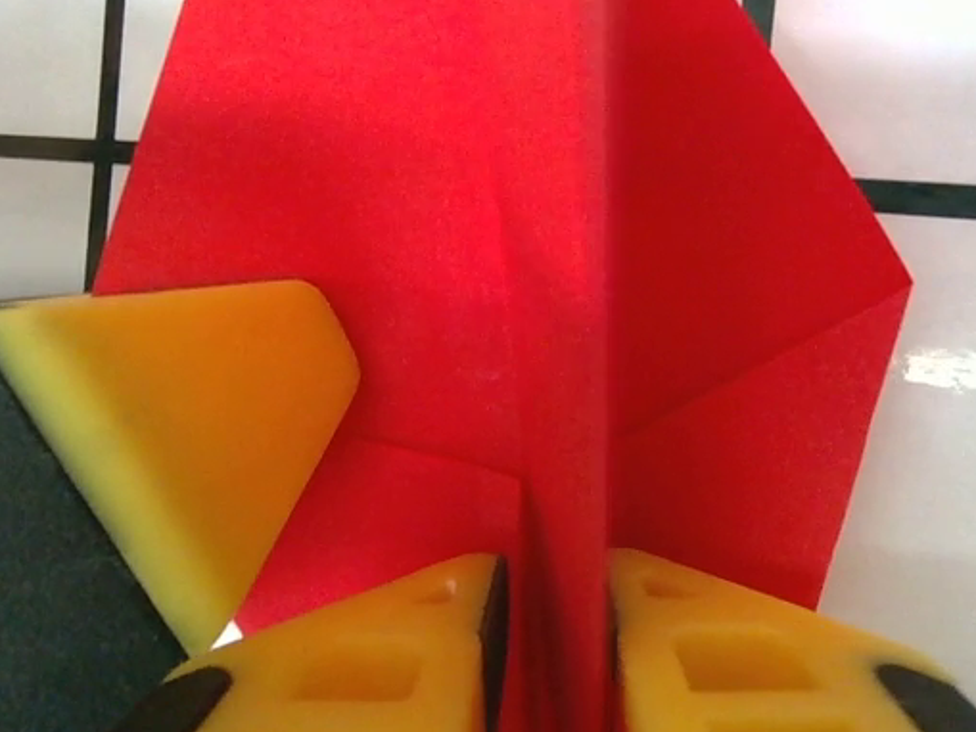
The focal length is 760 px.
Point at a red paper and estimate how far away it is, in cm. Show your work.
Position in the image: (470, 96)
Edges: (134, 167), (873, 400)
Size in the image = √((873 − 134)² + (400 − 167)²) = 775 px
Physical size ≈ 10.8 cm
Distance from the camera = focal length × physical size / size in the image = 760 × 10.8 / 775 = 10.6 cm
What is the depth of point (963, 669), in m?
0.087
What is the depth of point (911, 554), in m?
0.089
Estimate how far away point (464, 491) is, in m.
0.104
